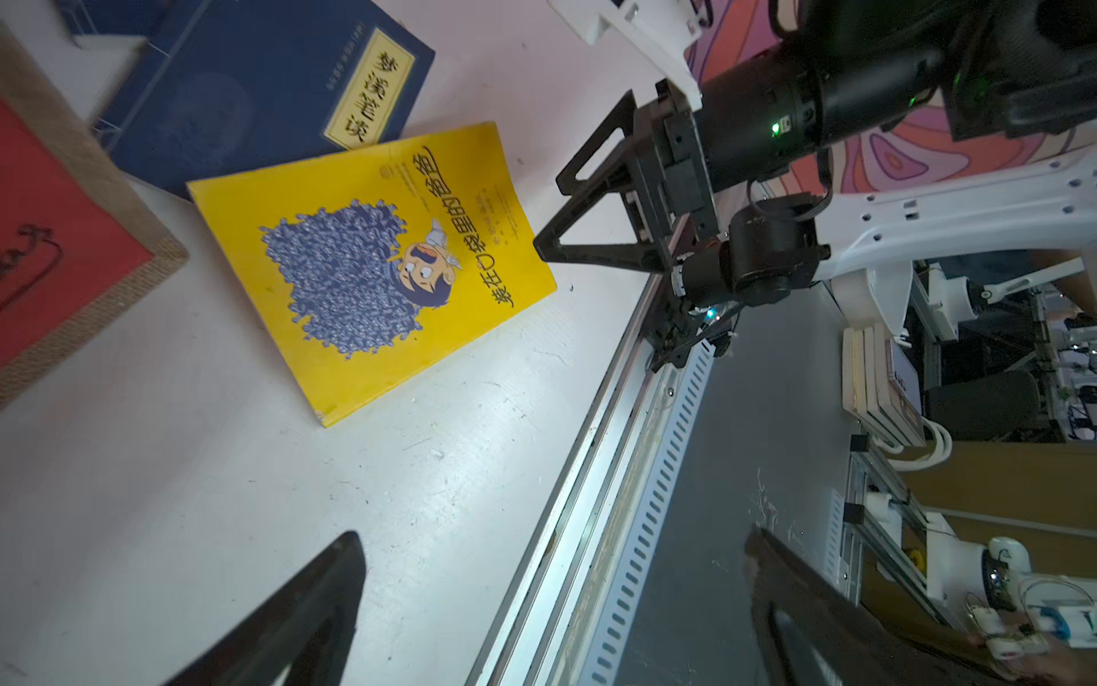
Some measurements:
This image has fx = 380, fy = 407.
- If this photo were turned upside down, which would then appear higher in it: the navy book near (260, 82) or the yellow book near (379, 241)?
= the yellow book
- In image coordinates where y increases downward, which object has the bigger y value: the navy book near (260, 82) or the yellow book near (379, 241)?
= the yellow book
